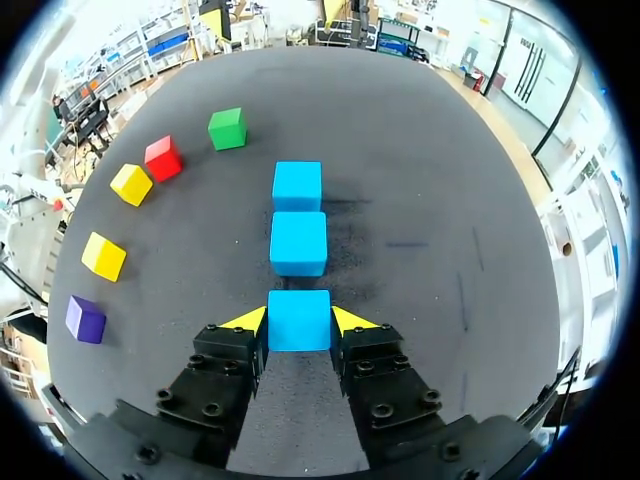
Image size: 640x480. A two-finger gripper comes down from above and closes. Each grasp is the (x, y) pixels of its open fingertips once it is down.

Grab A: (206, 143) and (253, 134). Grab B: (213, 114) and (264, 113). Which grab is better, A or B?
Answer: A

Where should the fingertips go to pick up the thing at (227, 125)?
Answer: [[205, 140], [255, 129]]

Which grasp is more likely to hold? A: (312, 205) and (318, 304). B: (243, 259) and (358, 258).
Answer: B

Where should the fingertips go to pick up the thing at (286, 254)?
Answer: [[259, 250], [341, 250]]

